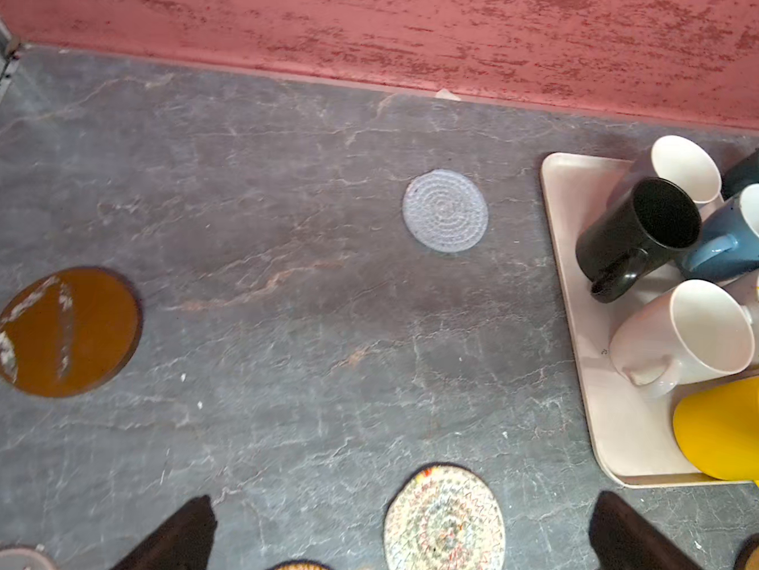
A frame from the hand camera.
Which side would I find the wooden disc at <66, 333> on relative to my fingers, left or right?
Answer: left
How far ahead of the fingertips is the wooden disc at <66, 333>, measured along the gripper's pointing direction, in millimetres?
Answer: approximately 230mm
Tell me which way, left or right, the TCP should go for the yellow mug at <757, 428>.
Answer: right
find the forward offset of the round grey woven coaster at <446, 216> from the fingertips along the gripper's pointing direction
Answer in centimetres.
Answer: approximately 38.3cm
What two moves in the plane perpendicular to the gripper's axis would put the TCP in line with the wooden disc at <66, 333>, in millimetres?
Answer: 290mm left, 90mm down
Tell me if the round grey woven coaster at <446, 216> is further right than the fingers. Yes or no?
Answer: yes
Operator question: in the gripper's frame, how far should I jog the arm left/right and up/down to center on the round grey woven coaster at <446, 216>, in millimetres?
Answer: 57mm right, 38mm down
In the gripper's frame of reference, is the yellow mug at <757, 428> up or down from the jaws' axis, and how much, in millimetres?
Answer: 144mm down
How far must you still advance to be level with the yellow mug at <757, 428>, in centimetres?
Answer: approximately 17.1cm
